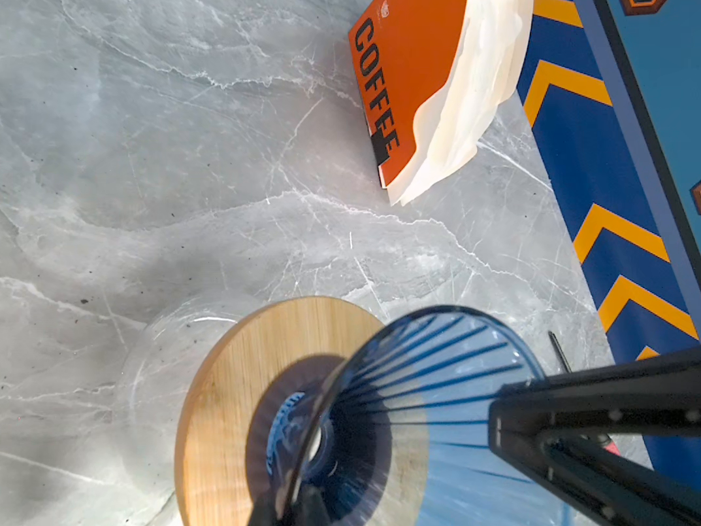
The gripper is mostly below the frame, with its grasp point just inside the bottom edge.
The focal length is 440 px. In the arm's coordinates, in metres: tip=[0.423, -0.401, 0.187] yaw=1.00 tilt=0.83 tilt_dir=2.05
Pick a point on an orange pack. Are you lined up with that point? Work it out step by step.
Orange pack: pixel (409, 49)
Spot straight below the gripper: (214, 476)
Gap right in the picture ≈ 0.150 m
Gap up in the picture ≈ 0.228 m
Picture right, in the arm's axes = (cos(yaw), sin(yaw)) = (cos(1.00), sin(1.00)) = (0.540, 0.841)
Picture up, in the arm's axes = (-sin(yaw), cos(yaw)) = (-0.841, 0.540)
Move = gap right × picture right + gap up × picture up = 0.150 × (0.540, 0.841) + 0.228 × (-0.841, 0.540) = (-0.111, 0.249) m
Goal = tip + move = (0.423, -0.401) + (-0.111, 0.249) = (0.312, -0.152) m
Length of the move = √((-0.111)² + 0.249²) = 0.273 m
Lined up (within 0.02 m)? 0.273 ≥ 0.02, so no
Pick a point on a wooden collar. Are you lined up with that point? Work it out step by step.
Wooden collar: pixel (219, 416)
Spot straight below the gripper: (214, 476)
Gap right in the picture ≈ 0.001 m
Gap up in the picture ≈ 0.016 m
Picture right, in the arm's axes = (cos(yaw), sin(yaw)) = (cos(1.00), sin(1.00)) = (0.540, 0.841)
Picture up, in the arm's axes = (-sin(yaw), cos(yaw)) = (-0.841, 0.540)
Move = gap right × picture right + gap up × picture up = 0.001 × (0.540, 0.841) + 0.016 × (-0.841, 0.540) = (-0.013, 0.009) m
Goal = tip + move = (0.423, -0.401) + (-0.013, 0.009) = (0.410, -0.392) m
Length of the move = √((-0.013)² + 0.009²) = 0.016 m
Lined up (within 0.02 m)? 0.016 < 0.02, so yes
